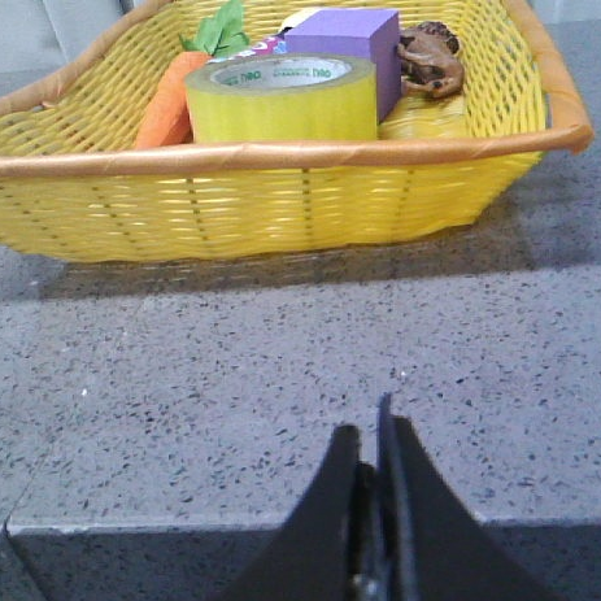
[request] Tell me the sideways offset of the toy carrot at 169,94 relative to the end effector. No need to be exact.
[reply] Left by 136 mm
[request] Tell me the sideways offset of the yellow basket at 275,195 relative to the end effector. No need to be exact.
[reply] Left by 41 mm
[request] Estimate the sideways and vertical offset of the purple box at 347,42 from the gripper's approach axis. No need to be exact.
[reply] Left by 15 mm, up by 79 mm
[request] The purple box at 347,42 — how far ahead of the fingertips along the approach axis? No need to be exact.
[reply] Approximately 342 mm
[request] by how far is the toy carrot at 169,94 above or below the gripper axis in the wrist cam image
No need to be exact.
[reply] Up by 47 mm
